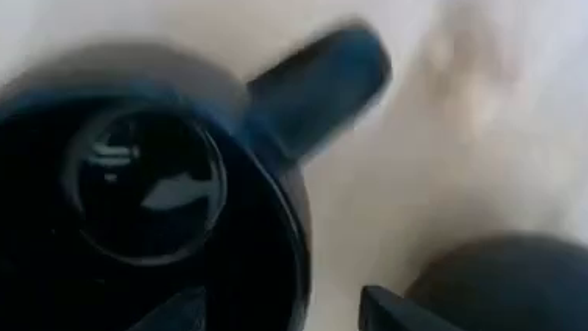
Estimate the distance that separates the point at column 574, row 230 and the point at column 440, row 42.
A) 0.113 metres
B) 0.165 metres
C) 0.240 metres

A

How far does the point at column 367, row 119 lie from the point of view of this shot?
A) 0.216 metres
B) 0.438 metres

A

Need depth of the point at column 440, row 42 from the camera.
A) 0.060 metres
B) 0.141 metres
C) 0.092 metres
D) 0.216 metres

D

Q: distance between the point at column 585, row 117 and the point at column 367, row 119?
A) 0.099 metres
B) 0.184 metres

A

What's the depth of the point at column 585, row 117 in this frame?
A) 0.707 metres
B) 0.411 metres
C) 0.239 metres
D) 1.216 metres

C

At what distance from the camera does the point at column 28, row 69 appear?
A) 0.352 metres
B) 0.182 metres

B

What's the spatial distance between the point at column 579, row 230 and the point at column 468, row 298?
A) 0.104 metres
B) 0.035 metres
C) 0.060 metres

A

hey which is further back, the point at column 579, row 230 or the point at column 468, row 298
A) the point at column 579, row 230
B) the point at column 468, row 298

A

